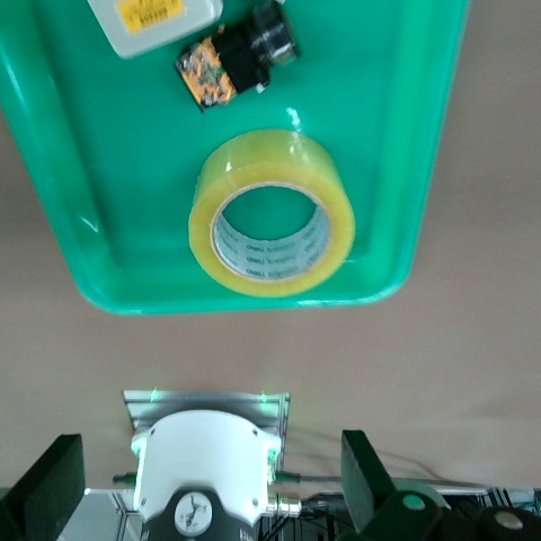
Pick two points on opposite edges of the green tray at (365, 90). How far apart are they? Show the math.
Real size ≈ 26.4 cm
Edge pixels: (24, 157), (434, 157)
Size in the image = 434 - 24 = 410 px
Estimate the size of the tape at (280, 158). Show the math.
Real size ≈ 11.9 cm
Edge pixels: (272, 130), (272, 296)
Size in the image = 296 - 130 = 166 px
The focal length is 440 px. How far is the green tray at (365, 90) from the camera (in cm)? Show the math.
Depth = focal length · real size / size in the image = 440 · 26.4 / 410 = 28.3 cm
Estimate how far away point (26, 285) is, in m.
0.392
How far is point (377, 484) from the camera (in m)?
0.115
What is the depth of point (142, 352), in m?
0.452
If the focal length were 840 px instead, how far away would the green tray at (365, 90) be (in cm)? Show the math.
Depth = focal length · real size / size in the image = 840 · 26.4 / 410 = 54.1 cm
